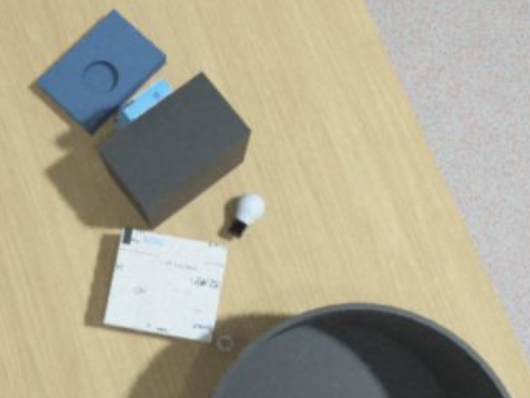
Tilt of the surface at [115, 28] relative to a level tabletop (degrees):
0
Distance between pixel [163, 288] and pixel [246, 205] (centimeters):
10
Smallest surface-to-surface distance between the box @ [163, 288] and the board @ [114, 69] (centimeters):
10
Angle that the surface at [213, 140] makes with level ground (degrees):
0
